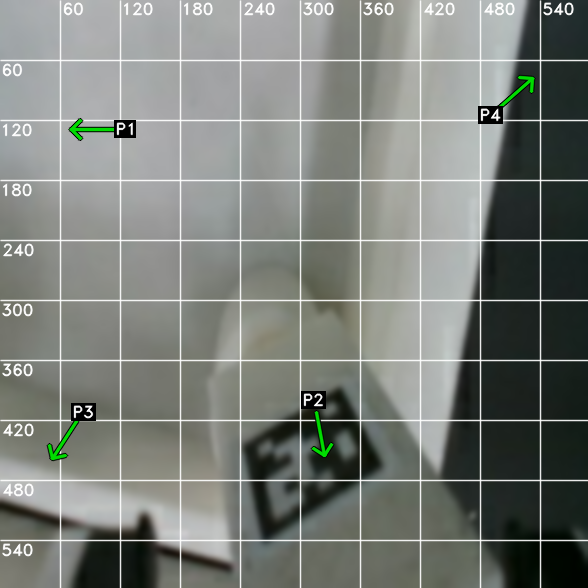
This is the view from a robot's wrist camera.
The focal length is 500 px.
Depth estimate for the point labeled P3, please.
14.2 centimeters
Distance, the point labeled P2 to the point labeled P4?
10.6 centimeters
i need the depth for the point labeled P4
15.1 centimeters
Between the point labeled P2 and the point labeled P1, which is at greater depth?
the point labeled P1
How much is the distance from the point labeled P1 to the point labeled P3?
5.2 centimeters
